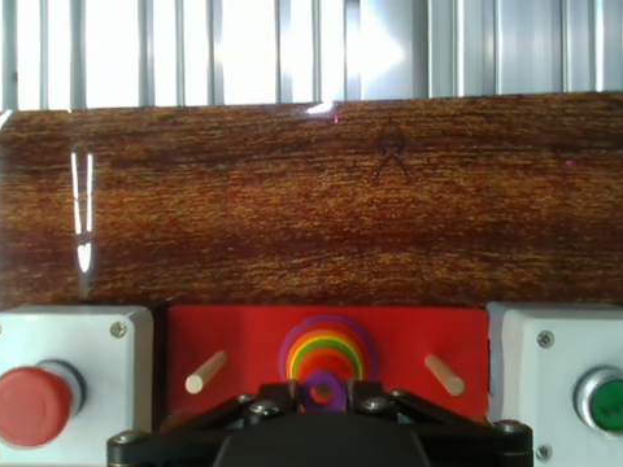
Operator: how far away is the green button at x=600, y=392 from the camera in this shot
Use centimeters. Format: JSON
Robot: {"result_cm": 25.0}
Operator: From where this photo was taken, how far away is the red button at x=31, y=396 in centimeters? Format: JSON
Robot: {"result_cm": 24.7}
Operator: which is nearer, the spot at pixel x=46, y=190 or the Hanoi block at x=325, y=379
Format: JSON
Robot: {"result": "Hanoi block at x=325, y=379"}
Operator: Is the spot at pixel x=336, y=371 or is the spot at pixel x=110, y=291 the farther one from the camera? Format: JSON
Robot: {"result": "spot at pixel x=110, y=291"}
Operator: Estimate how far from the lens the spot at pixel x=596, y=86 is. Use centimeters. Format: JSON
Robot: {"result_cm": 33.5}
Operator: Under 65 cm from the camera, the spot at pixel x=451, y=324? Format: JSON
Robot: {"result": true}
Operator: please estimate depth for the spot at pixel x=488, y=419
Use centimeters. Format: JSON
Robot: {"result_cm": 32.1}
